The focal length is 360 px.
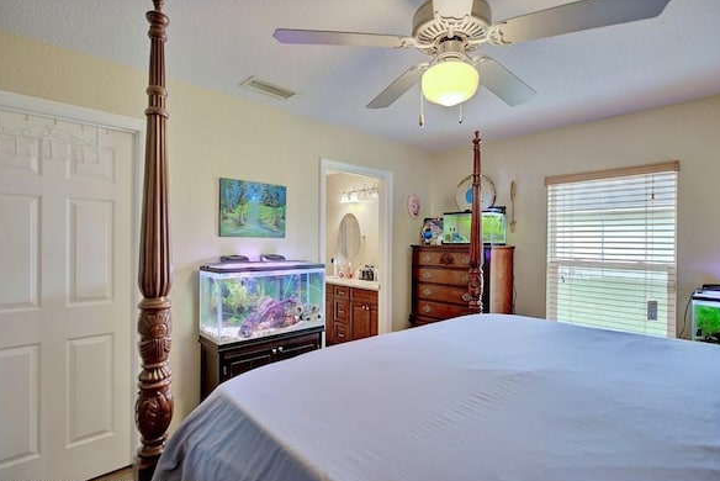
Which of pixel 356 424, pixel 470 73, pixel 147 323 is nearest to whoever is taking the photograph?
pixel 356 424

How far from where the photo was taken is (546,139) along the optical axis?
3371mm

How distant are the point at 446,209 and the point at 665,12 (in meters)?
2.66

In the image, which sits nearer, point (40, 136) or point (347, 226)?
point (40, 136)

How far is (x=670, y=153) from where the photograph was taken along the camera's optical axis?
2724 mm

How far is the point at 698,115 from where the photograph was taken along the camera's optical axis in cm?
260

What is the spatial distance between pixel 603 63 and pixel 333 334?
3.67 metres

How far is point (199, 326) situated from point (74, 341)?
67 cm

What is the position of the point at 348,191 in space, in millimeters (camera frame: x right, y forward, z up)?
(-156, 4930, 657)

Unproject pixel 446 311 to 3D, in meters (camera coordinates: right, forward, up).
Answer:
(0.83, 3.46, -0.68)

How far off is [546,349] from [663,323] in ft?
6.26

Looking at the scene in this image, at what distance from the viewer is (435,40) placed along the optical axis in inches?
58.8

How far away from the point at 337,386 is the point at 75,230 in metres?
1.87

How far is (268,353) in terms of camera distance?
2.49m

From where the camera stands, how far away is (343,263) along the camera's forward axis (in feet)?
16.3

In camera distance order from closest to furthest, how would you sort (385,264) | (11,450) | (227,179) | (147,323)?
(147,323)
(11,450)
(227,179)
(385,264)

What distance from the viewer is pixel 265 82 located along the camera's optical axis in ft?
7.91

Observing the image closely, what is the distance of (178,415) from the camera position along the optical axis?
2.48 meters

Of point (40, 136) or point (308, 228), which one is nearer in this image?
point (40, 136)

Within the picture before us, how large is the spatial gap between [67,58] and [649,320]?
4.29m

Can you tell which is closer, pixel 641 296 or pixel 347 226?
pixel 641 296

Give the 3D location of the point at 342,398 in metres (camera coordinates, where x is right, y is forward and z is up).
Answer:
(-0.05, 1.10, -0.48)

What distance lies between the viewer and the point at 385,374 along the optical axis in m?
1.30
